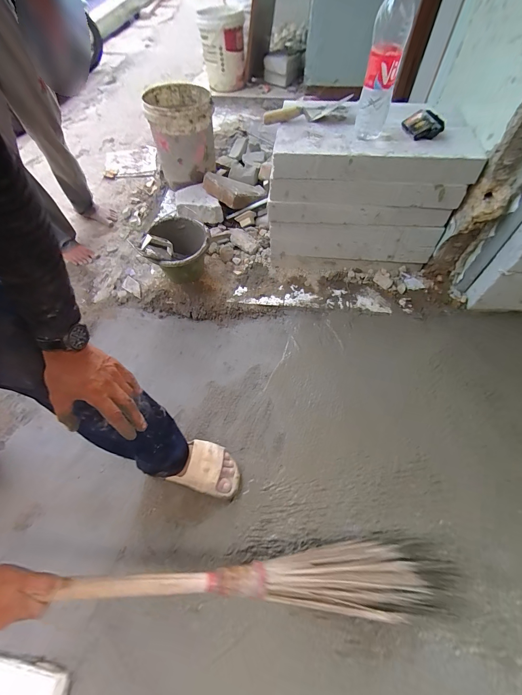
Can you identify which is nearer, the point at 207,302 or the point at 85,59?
the point at 207,302

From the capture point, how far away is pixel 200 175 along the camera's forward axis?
136.8cm

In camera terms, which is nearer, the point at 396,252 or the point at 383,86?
the point at 383,86

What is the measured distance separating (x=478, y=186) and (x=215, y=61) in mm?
1817

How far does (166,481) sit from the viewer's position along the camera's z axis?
83.2cm

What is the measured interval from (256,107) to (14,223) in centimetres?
217.8

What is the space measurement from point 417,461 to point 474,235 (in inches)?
30.06

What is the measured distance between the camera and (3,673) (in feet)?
2.09

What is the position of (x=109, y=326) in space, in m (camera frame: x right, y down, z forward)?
(-0.589, -0.081, 1.147)

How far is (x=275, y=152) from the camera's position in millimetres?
877

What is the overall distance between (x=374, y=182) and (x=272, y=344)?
607 millimetres

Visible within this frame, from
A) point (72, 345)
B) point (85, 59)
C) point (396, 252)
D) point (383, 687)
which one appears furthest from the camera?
point (85, 59)

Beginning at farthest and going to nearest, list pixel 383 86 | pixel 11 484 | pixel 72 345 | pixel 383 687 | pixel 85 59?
pixel 85 59 → pixel 11 484 → pixel 383 86 → pixel 383 687 → pixel 72 345

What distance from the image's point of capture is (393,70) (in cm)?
76.3

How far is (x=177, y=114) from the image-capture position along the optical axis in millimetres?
1189

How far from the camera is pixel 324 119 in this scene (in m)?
0.96

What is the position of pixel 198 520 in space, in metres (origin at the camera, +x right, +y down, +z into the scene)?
(-0.167, 0.461, 0.782)

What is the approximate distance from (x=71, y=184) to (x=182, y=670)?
1780 mm

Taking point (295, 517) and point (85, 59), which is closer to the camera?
point (295, 517)

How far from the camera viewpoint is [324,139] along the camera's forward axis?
89.9cm

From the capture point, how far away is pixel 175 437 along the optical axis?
2.578 feet

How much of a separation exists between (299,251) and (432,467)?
851mm

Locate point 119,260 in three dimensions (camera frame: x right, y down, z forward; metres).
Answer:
(-0.632, -0.387, 1.314)
